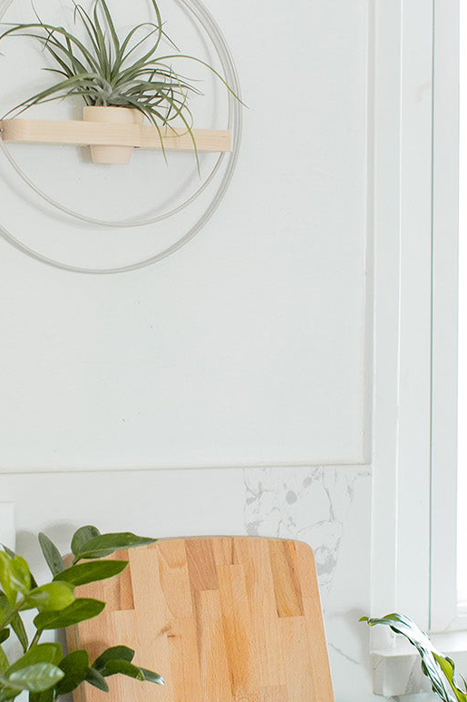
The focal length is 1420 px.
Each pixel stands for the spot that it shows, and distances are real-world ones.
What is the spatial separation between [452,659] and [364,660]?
4.4 inches

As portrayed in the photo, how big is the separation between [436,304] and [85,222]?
47 centimetres

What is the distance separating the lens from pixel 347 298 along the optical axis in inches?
64.1

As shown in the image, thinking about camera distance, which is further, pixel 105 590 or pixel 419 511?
pixel 419 511

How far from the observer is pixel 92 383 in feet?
4.90

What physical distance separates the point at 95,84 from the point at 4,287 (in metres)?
0.23

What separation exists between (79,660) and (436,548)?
56cm

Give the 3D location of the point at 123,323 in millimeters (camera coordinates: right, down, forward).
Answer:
(-117, -29, 1511)

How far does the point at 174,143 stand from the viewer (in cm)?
148

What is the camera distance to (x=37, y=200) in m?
1.47

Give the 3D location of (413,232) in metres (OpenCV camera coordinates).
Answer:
(0.21, -0.14, 1.72)

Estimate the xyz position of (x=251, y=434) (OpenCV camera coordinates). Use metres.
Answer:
(0.02, 0.09, 1.57)

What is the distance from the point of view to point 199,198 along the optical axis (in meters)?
1.55

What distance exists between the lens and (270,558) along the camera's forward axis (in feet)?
5.05

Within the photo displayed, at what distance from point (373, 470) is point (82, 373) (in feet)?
1.20

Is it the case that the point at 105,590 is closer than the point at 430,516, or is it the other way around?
the point at 105,590

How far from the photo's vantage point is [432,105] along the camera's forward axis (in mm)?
1721

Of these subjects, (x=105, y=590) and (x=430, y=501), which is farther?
(x=430, y=501)

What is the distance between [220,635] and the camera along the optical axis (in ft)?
4.91

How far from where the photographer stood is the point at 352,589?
161cm

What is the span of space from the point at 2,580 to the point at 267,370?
1.39 feet
